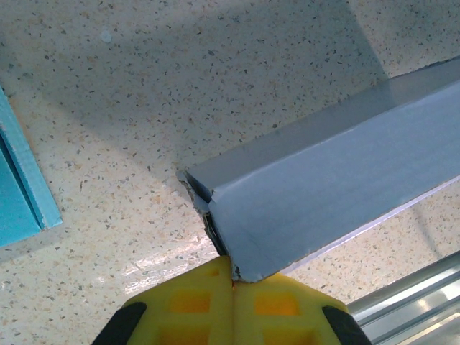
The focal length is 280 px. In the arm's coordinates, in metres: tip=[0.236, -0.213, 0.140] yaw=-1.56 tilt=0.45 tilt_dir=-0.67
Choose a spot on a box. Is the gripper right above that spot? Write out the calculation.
Box: at (338, 180)
Going straight down, the gripper lands at: (186, 195)
Gap right in the image ≈ 0.031 m
Gap up in the image ≈ 0.032 m
Image right, in the arm's axes = (cos(yaw), sin(yaw)) = (cos(-1.56), sin(-1.56)) = (0.011, -1.000)
Image up, in the arm's axes = (-sin(yaw), cos(yaw)) = (1.000, 0.011)
Move = gap right × image right + gap up × image up = 0.031 × (0.011, -1.000) + 0.032 × (1.000, 0.011) = (0.032, -0.031) m
Target = tip + move = (0.236, -0.213) + (0.032, -0.031) = (0.268, -0.244) m
Length of the move = √(0.032² + (-0.031)²) = 0.045 m
Lined up (within 0.02 m)? 0.045 ≥ 0.02, so no
